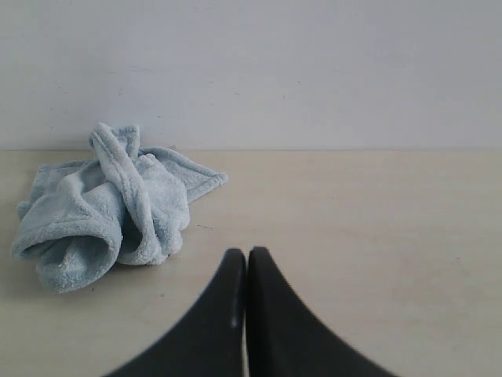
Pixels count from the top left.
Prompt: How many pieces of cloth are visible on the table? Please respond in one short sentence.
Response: There is one piece of cloth on the table.

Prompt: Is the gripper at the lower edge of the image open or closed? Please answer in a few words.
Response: It appears closed.

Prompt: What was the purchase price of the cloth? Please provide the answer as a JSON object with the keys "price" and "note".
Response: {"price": null, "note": "The price of the cloth cannot be determined from the photo."}

Prompt: Along the tool's pointing axis, how far past the tip is the towel at pixel (x=103, y=207)?
Response: about 24.8 cm

Prompt: Do you need to move left to be aligned with the towel at pixel (x=103, y=207)? Reply YES or NO.
Response: YES

